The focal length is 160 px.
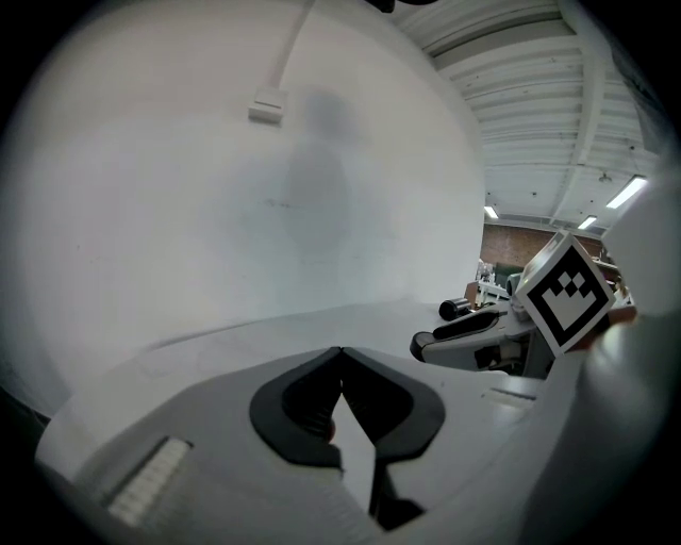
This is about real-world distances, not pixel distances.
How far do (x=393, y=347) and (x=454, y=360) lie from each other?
0.23 meters

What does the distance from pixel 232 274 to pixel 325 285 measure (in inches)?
10.47

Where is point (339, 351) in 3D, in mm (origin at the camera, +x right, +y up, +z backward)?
(1, -53, -98)

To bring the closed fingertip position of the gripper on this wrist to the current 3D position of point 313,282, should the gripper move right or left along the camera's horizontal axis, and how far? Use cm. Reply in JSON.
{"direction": "left", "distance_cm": 8.5}

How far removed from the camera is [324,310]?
51.1 centimetres

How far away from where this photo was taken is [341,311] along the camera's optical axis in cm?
51.7

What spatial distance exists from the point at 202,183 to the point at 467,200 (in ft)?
4.82

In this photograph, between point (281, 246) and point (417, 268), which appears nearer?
point (281, 246)

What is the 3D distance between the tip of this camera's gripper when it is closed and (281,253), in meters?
0.36

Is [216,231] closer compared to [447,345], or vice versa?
[447,345]

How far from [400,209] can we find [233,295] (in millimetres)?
651

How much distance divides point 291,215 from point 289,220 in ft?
0.05

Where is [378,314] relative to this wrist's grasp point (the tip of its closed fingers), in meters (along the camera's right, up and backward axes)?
(0.123, -0.091, -0.406)

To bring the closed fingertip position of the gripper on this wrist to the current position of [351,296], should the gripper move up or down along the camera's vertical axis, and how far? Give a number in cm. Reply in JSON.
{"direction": "down", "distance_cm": 3.6}

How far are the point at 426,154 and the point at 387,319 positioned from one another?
0.78 metres

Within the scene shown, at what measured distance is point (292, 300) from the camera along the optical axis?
17.77 inches

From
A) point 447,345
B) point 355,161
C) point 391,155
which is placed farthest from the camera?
point 391,155

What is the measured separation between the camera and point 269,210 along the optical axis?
0.37 meters

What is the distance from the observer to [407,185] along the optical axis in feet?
1.95

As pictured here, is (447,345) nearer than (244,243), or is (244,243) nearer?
(447,345)

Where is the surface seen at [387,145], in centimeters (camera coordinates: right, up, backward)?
(18.6, 48.1, -50.3)

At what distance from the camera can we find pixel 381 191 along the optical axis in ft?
1.75

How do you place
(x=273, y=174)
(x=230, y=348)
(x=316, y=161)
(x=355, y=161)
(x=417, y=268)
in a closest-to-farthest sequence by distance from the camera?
(x=230, y=348), (x=273, y=174), (x=316, y=161), (x=355, y=161), (x=417, y=268)

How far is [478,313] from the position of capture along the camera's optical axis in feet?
0.57

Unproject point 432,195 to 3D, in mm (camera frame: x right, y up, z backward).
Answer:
(473, 386, -698)

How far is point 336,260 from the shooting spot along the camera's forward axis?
0.50 m

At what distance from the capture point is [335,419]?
175mm
